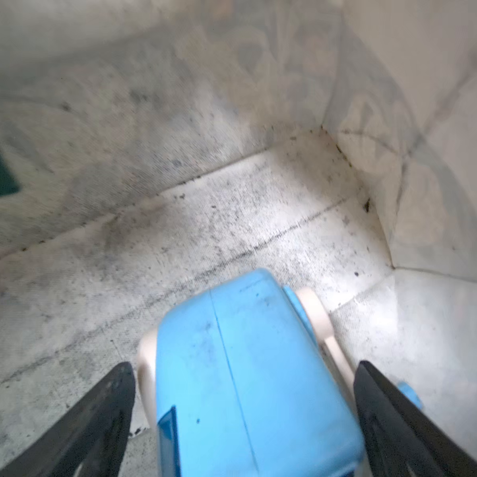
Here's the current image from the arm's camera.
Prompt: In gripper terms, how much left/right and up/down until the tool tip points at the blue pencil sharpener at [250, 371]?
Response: 0.1 cm to the right, 0.6 cm up

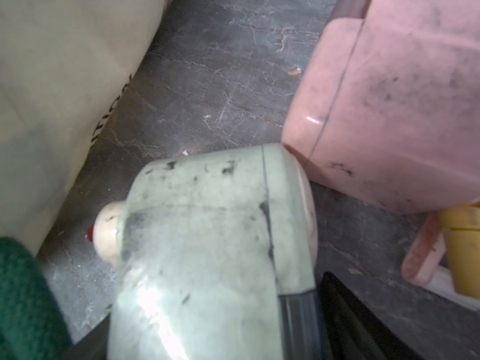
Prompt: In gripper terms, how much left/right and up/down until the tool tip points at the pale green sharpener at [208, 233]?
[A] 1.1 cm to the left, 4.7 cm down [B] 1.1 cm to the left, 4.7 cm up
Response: B

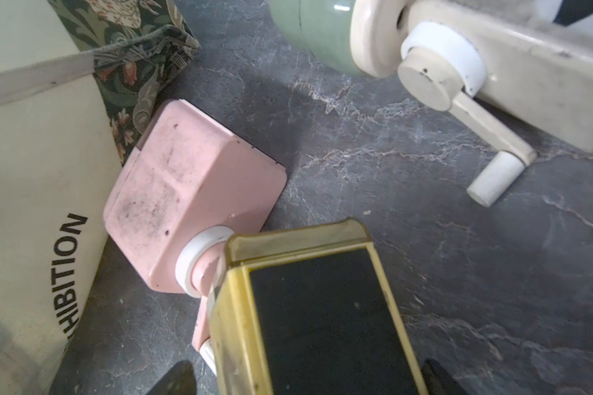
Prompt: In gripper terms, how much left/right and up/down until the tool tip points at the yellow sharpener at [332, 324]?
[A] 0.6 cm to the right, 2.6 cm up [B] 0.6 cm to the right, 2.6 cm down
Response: A

